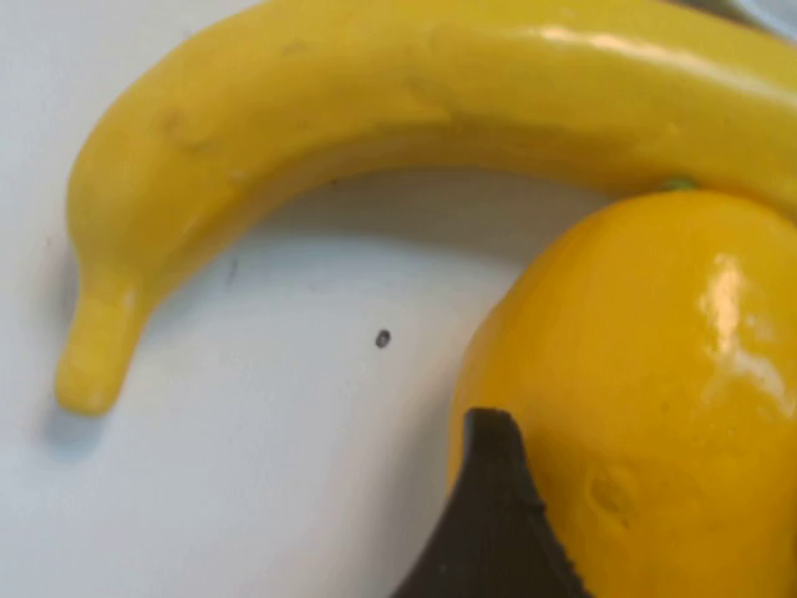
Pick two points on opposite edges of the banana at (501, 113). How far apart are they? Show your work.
Real span ≈ 14.4 cm
Opposite edges: (73, 241), (762, 36)
Span in the image = √((762 − 73)² + (241 − 36)²) = 719 px
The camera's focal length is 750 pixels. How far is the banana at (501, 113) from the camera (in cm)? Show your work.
Depth = focal length × real span / span in the image = 750 × 14.4 / 719 = 15.0 cm
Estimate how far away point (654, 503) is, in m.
0.113
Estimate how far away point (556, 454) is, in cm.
12.0
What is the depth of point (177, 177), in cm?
14.9
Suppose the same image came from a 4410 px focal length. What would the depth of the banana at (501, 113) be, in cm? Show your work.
Depth = focal length × real span / span in the image = 4410 × 14.4 / 719 = 88.3 cm
